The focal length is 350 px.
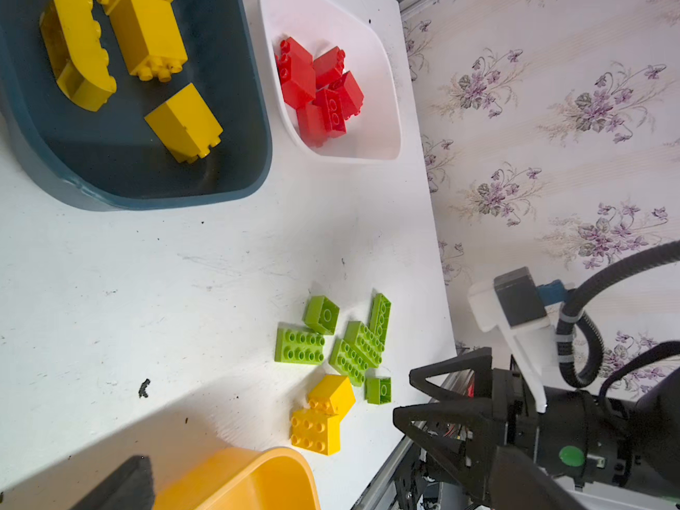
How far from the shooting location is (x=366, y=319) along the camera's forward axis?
0.485 meters

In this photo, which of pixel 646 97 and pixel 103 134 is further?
pixel 646 97

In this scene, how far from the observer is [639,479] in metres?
0.231

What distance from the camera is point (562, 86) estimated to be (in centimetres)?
66.5

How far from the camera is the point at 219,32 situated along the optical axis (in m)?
0.287

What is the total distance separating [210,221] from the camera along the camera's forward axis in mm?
303

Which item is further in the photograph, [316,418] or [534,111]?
[534,111]

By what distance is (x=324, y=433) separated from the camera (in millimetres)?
328

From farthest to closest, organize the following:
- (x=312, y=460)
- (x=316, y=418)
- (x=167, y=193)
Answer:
(x=312, y=460) → (x=316, y=418) → (x=167, y=193)

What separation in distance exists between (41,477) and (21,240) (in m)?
0.129

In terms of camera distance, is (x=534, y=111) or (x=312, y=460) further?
(x=534, y=111)

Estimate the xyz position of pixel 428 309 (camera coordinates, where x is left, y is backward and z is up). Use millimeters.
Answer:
(-163, -660, -97)

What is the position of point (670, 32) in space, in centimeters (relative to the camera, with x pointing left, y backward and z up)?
(-51.3, -57.9, 32.3)

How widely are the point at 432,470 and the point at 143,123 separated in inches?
22.65

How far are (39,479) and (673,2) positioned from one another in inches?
36.19

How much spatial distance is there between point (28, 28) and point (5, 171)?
3.44 inches

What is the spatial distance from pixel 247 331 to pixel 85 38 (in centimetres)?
22.9

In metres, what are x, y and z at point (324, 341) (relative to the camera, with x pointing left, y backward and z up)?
(0.018, -0.389, -0.092)

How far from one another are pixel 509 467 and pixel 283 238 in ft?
1.022

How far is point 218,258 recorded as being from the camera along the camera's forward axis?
0.304m

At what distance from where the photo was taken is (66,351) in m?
0.208

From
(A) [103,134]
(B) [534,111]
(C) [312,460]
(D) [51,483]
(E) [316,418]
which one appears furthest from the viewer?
(B) [534,111]

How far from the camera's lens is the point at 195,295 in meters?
0.283
